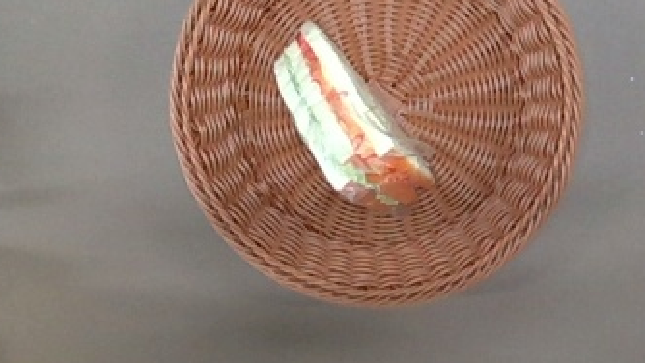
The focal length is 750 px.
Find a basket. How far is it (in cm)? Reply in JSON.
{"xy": [238, 199], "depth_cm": 57.0}
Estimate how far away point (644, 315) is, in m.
0.615
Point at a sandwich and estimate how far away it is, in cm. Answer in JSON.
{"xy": [348, 118], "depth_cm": 48.5}
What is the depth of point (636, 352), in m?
0.623
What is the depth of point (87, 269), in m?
0.625
